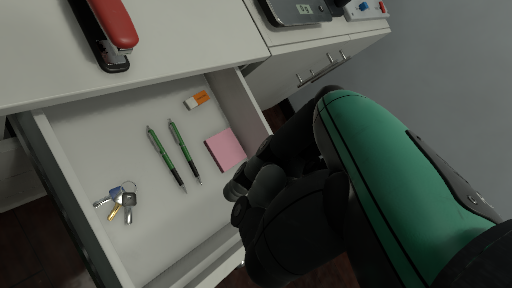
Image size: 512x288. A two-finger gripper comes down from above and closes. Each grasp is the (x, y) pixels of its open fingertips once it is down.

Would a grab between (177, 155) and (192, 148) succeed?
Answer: Yes

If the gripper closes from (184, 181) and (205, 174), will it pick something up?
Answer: No

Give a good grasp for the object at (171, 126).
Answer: [[177, 154], [192, 148]]

